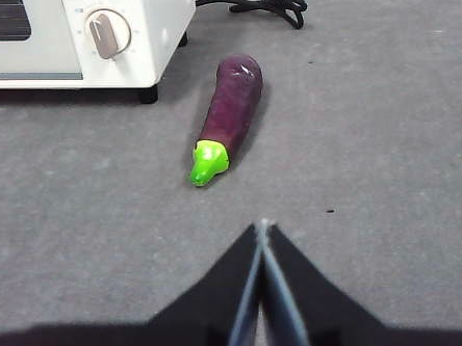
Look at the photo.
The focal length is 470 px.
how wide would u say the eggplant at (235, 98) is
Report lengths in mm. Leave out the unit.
35
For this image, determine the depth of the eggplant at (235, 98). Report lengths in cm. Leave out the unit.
38.2
